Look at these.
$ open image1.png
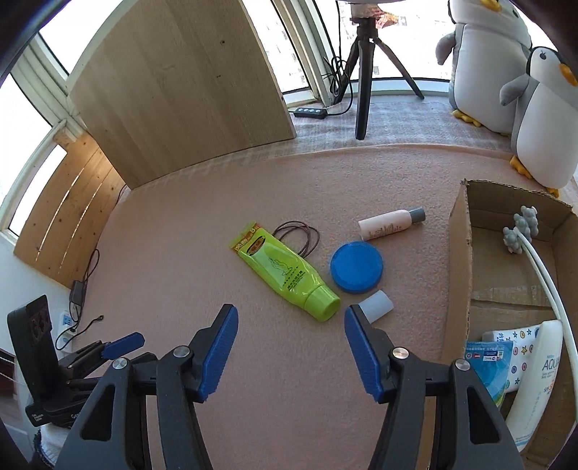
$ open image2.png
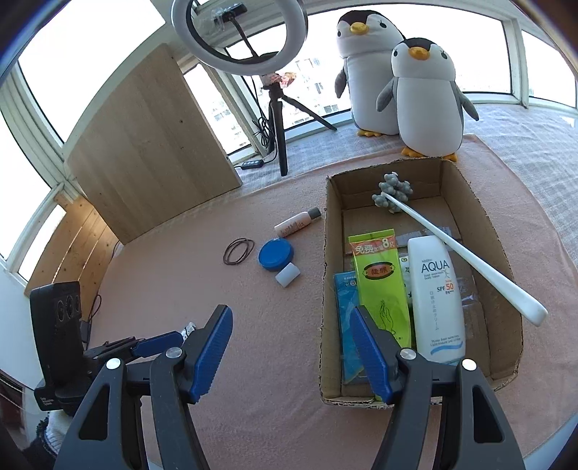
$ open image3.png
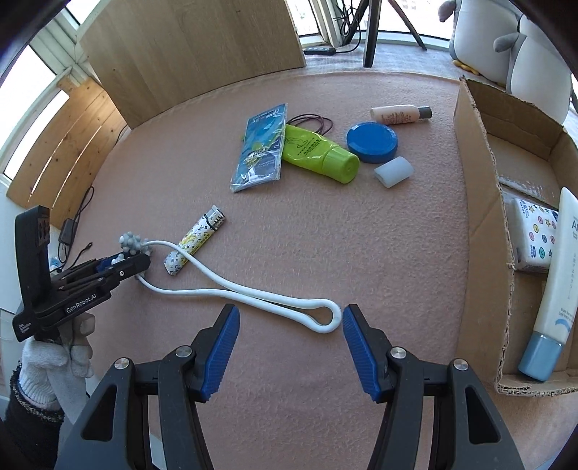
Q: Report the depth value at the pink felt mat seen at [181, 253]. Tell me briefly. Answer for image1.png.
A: Close to 31.5cm.
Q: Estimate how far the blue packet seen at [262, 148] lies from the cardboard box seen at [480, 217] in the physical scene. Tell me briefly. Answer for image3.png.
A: ~20.3cm
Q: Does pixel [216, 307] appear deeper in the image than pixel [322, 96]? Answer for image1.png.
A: No.
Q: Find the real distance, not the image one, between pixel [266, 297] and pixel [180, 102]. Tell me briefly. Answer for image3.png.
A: Somewhere around 51.7cm.
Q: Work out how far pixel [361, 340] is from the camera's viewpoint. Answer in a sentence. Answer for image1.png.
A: Pixel [361, 340] sits about 8.5cm away.
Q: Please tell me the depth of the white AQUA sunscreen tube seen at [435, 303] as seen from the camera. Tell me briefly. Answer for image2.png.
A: 15.1cm, roughly.
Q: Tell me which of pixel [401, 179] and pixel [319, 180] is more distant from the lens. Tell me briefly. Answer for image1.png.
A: Farther: pixel [319, 180]
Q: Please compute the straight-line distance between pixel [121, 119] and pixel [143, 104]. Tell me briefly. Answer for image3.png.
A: Roughly 20.3cm.
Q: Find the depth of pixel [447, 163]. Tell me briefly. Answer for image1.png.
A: About 22.1cm.
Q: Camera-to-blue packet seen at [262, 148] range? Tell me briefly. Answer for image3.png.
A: Estimated at 20.8cm.
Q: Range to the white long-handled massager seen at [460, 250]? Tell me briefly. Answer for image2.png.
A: Approximately 15.4cm.
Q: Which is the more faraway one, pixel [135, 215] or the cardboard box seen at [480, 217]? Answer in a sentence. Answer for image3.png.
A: Pixel [135, 215] is the farther one.
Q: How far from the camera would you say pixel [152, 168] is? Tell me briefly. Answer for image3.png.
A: Depth: 31.3cm.
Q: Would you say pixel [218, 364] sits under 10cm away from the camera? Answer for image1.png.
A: Yes.
